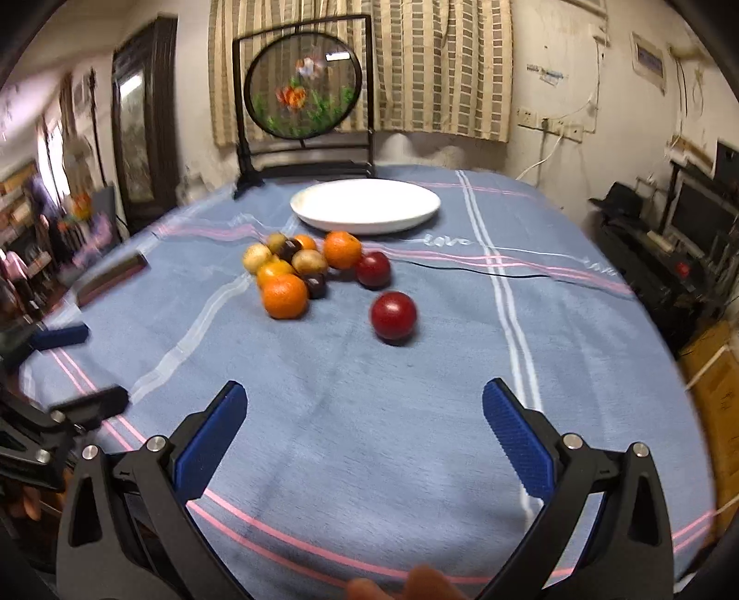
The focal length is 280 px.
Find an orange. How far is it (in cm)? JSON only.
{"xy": [286, 292], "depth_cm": 25.6}
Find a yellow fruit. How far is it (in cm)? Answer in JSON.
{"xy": [257, 255], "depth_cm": 32.5}
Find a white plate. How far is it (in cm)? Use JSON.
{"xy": [363, 207], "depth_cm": 49.8}
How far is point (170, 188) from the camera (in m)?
1.285
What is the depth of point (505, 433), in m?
0.084
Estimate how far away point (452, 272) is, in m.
0.323
